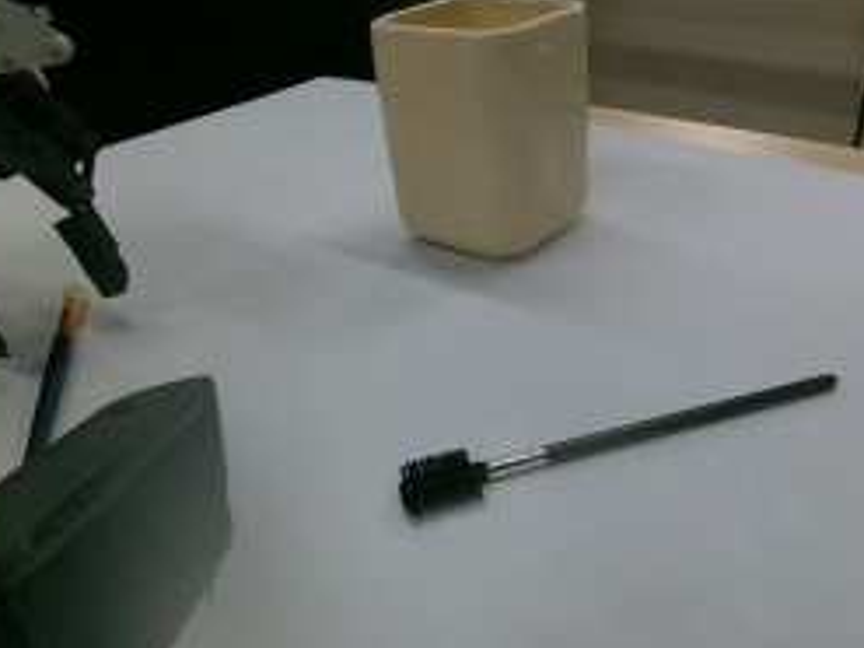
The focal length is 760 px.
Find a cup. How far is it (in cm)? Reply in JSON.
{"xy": [480, 54], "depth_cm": 31.9}
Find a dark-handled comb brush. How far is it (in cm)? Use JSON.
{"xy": [445, 481], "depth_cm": 24.6}
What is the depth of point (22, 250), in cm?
43.0
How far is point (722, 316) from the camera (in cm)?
32.5
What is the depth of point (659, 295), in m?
0.343
